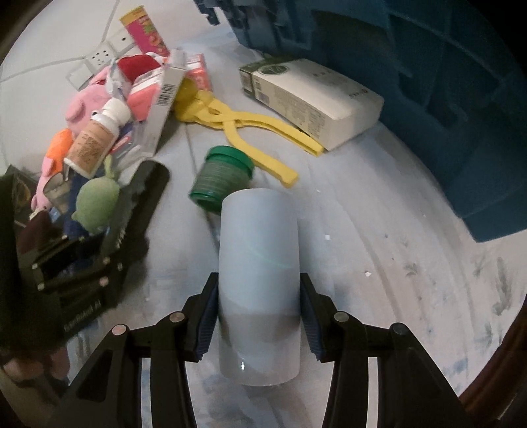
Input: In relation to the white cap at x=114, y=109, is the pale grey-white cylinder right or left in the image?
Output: right
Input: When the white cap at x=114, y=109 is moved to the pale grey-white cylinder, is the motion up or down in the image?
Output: down
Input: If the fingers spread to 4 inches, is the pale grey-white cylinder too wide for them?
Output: No
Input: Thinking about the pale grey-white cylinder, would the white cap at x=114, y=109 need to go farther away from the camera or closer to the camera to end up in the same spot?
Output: closer
